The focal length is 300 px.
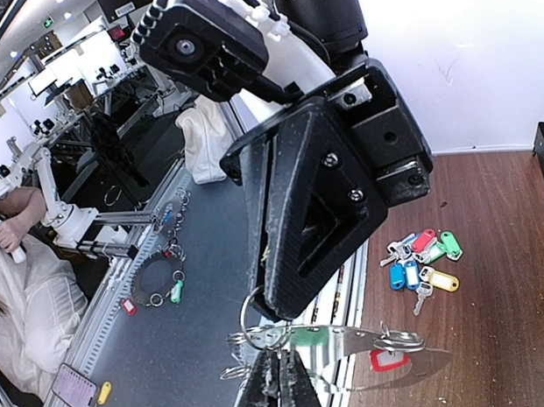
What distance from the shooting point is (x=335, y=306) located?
16.60 inches

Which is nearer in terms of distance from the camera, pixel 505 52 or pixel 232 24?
pixel 232 24

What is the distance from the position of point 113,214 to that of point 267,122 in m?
0.815

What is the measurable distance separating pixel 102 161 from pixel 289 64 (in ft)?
7.520

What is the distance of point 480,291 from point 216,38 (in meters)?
0.445

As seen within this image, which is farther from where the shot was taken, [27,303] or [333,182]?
[27,303]

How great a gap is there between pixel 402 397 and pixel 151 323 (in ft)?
1.472

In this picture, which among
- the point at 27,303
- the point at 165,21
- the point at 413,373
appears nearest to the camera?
the point at 165,21

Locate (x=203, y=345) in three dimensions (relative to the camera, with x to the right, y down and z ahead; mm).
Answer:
(-112, 233, 442)

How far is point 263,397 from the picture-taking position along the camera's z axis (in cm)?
6.5

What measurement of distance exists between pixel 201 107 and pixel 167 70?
2.170ft

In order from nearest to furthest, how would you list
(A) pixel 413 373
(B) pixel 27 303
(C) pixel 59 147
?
(A) pixel 413 373, (B) pixel 27 303, (C) pixel 59 147

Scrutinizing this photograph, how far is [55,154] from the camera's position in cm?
266.2

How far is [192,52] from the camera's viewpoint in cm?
10.5

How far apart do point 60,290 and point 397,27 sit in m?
1.044

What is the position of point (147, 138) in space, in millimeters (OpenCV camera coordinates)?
(-1465, -761, 3243)

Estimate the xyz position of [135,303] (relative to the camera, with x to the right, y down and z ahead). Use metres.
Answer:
(-0.287, 0.209, 0.556)

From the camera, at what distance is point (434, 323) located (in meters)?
0.344

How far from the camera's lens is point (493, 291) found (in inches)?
13.13

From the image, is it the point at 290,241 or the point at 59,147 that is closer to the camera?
the point at 290,241

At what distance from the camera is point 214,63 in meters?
0.110

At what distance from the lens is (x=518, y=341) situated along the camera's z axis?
0.271 metres

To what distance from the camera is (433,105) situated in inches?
21.40
